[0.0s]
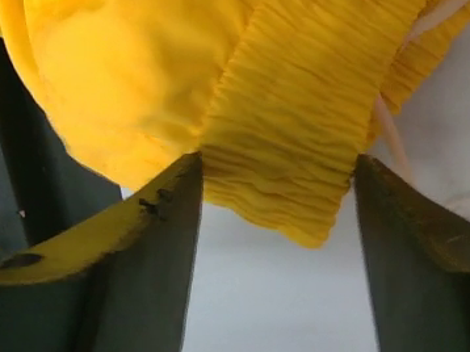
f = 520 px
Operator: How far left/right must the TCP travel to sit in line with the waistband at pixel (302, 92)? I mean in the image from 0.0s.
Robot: The left-right offset of the waistband at pixel (302, 92) with respect to the end effector is 0.7 centimetres to the right.
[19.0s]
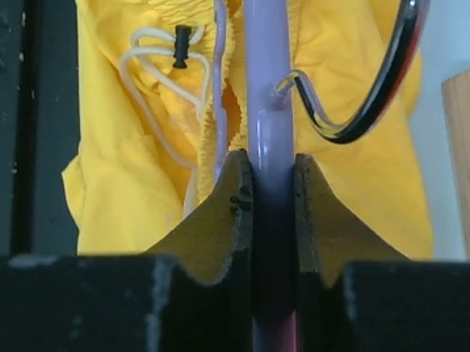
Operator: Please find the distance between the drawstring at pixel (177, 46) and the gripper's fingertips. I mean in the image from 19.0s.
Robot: Distance from the claw tips to the drawstring at pixel (177, 46) is estimated at 15.4 centimetres.
